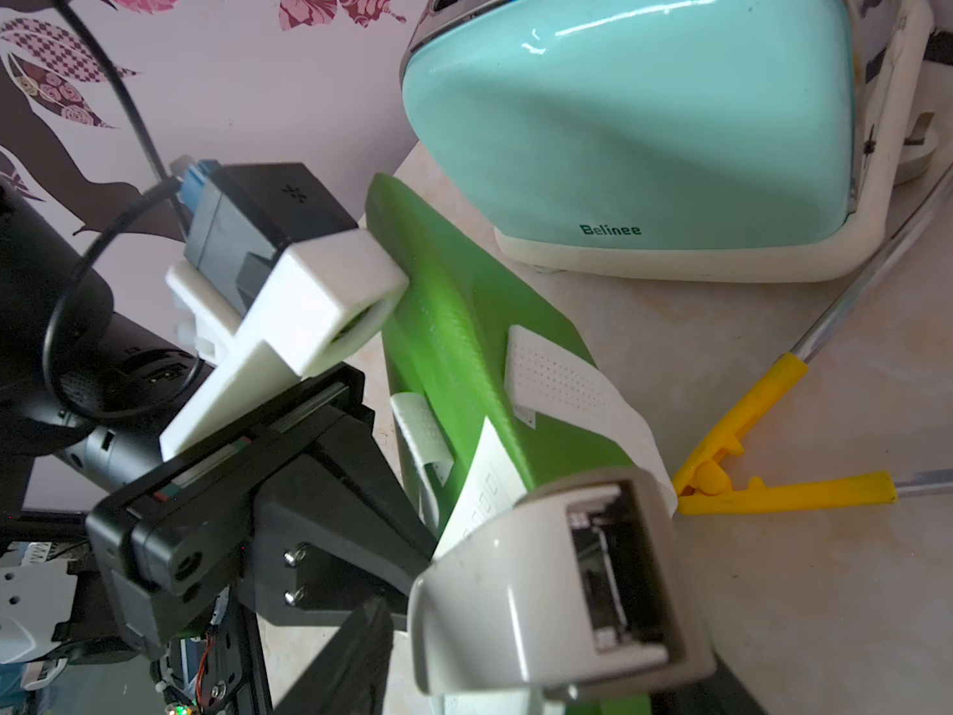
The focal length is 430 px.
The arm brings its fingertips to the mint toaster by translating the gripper 8 centimetres right, 9 centimetres up and 18 centimetres forward.
